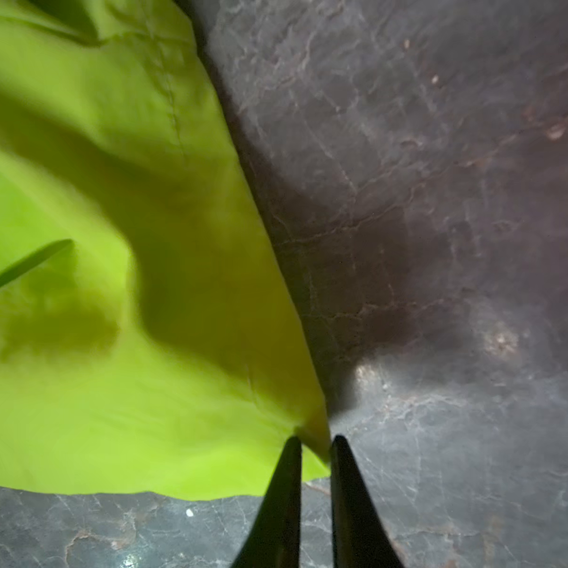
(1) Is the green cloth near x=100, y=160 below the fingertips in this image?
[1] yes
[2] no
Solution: [2] no
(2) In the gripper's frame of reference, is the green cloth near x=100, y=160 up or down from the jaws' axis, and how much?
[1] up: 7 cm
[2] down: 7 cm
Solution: [1] up: 7 cm
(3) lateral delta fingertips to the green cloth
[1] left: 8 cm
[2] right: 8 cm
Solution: [1] left: 8 cm
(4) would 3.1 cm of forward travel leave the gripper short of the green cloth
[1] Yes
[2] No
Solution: [1] Yes
